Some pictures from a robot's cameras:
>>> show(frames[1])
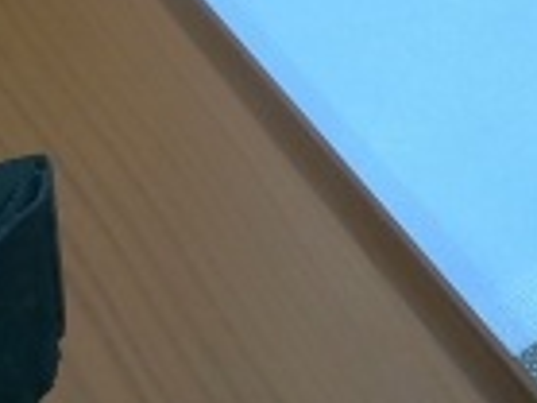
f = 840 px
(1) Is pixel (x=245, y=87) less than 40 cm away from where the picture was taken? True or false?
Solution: true
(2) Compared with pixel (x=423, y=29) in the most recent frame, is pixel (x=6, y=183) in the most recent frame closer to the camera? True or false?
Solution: true
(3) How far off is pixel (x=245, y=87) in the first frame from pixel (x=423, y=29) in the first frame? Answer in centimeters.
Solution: roughly 7.7 cm
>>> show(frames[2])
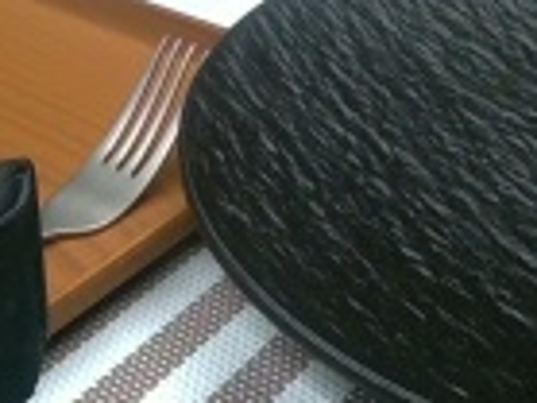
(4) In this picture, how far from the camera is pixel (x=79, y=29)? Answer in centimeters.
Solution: roughly 31.3 cm
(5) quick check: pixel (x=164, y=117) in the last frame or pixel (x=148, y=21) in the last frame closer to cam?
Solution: pixel (x=164, y=117) in the last frame
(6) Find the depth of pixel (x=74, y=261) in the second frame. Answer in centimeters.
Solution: roughly 20.9 cm
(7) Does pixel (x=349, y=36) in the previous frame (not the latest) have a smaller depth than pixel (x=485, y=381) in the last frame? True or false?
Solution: false
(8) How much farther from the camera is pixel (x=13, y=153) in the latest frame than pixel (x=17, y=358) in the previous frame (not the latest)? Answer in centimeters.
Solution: 16.9 cm
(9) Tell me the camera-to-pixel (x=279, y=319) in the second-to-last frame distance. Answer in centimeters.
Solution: roughly 22.5 cm
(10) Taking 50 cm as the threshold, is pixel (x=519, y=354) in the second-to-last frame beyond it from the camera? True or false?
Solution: false
